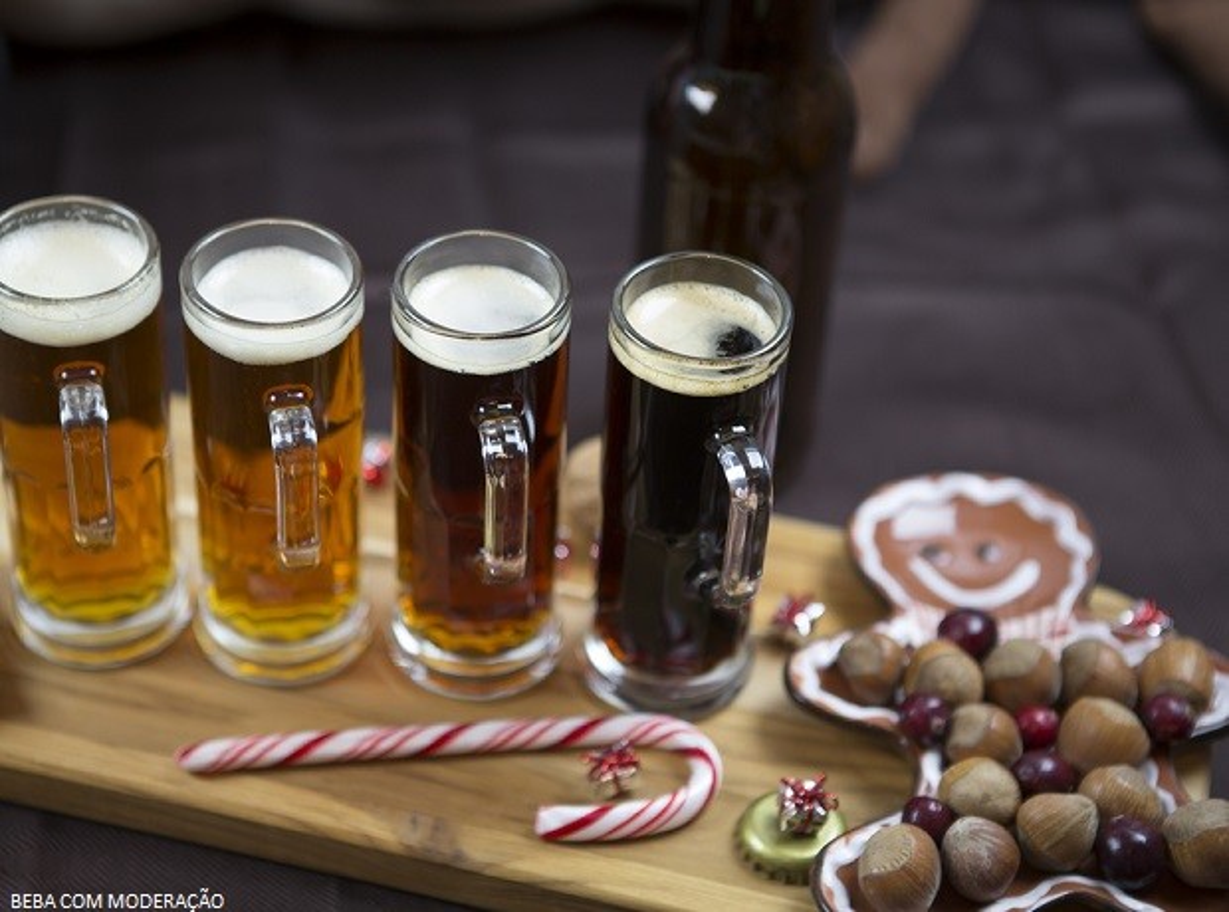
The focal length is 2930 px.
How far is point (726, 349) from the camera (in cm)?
80.4
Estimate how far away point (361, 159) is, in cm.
110.4
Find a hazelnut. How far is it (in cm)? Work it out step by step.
Pixel: (1101, 734)
Endpoints: (1059, 728), (1150, 742)
Size in pixels = √((1150 − 1059)² + (742 − 728)²) = 92 px
True size ≈ 2.6 cm
Depth = focal length × true size ÷ size in pixels = 2930 × 2.6 ÷ 92 = 82.8 cm
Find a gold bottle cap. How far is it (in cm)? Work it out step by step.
Pixel: (782, 841)
Endpoints: (736, 833), (827, 843)
Size in pixels = √((827 − 736)² + (843 − 833)²) = 92 px
True size ≈ 2.5 cm
Depth = focal length × true size ÷ size in pixels = 2930 × 2.5 ÷ 92 = 79.6 cm
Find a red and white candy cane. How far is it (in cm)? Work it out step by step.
Pixel: (500, 742)
Endpoints: (179, 750), (718, 778)
Size in pixels = √((718 − 179)² + (778 − 750)²) = 540 px
True size ≈ 15.3 cm
Depth = focal length × true size ÷ size in pixels = 2930 × 15.3 ÷ 540 = 83.0 cm
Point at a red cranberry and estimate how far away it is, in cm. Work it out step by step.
Pixel: (1130, 853)
Endpoints: (1109, 819), (1150, 885)
Size in pixels = √((1150 − 1109)² + (885 − 819)²) = 78 px
True size ≈ 2.1 cm
Depth = focal length × true size ÷ size in pixels = 2930 × 2.1 ÷ 78 = 78.9 cm
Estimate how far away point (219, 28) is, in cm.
115.3
